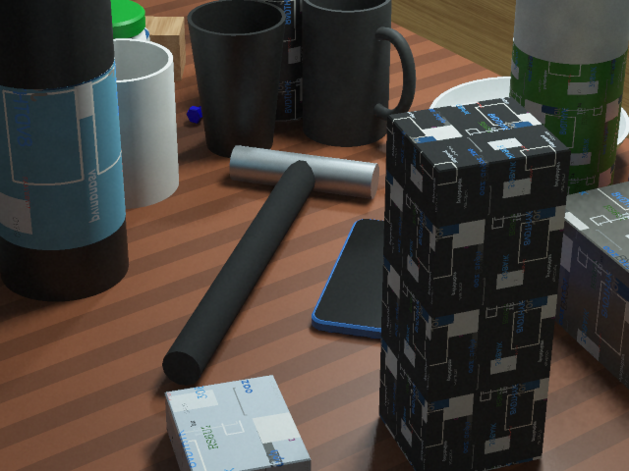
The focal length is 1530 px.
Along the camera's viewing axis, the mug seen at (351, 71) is 1185 mm out.
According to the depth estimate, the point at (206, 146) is 1218 mm from the camera.
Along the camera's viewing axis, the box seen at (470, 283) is 794 mm out.
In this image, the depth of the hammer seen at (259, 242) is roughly 1039 mm.
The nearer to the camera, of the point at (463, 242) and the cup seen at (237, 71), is the point at (463, 242).
